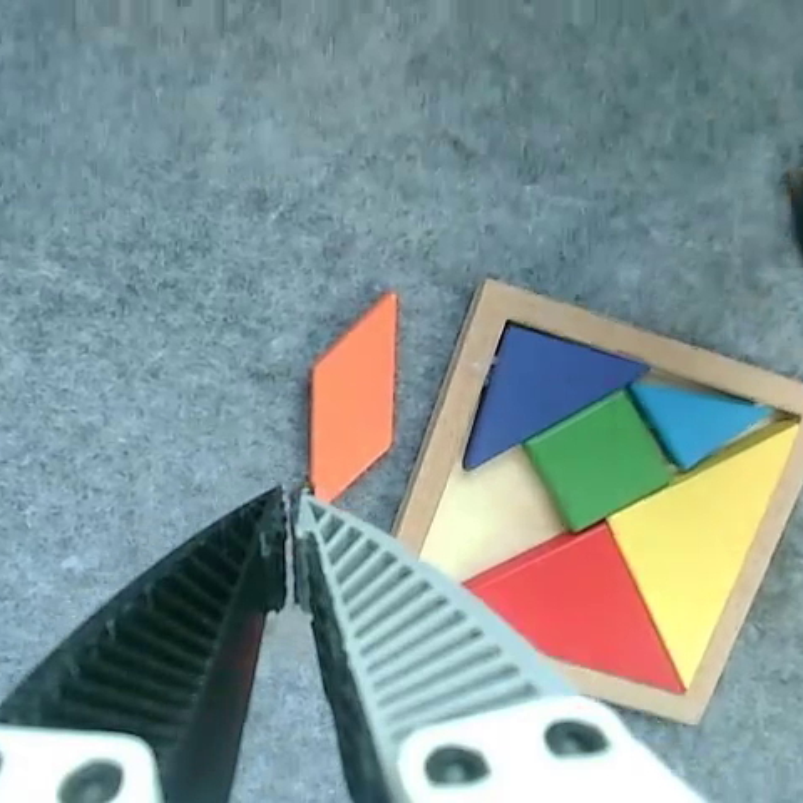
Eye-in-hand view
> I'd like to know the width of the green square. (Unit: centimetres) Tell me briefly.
3.6 centimeters, roughly.
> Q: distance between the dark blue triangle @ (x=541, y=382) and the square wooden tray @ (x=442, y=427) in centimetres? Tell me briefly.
Straight line: 3.4 centimeters.
